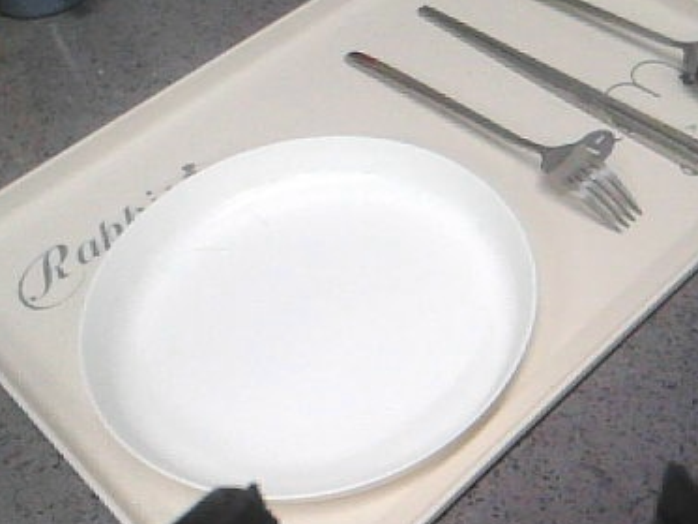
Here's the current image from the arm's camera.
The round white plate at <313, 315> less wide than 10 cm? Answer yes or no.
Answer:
no
